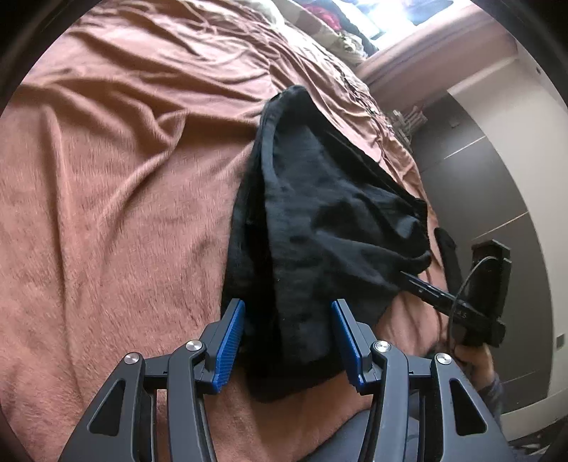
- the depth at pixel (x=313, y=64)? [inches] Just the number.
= 16.2
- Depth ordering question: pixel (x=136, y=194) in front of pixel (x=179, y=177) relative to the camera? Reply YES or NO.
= YES
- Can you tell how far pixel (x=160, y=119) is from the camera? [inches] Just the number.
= 4.8
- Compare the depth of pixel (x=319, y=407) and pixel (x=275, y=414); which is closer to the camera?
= pixel (x=275, y=414)
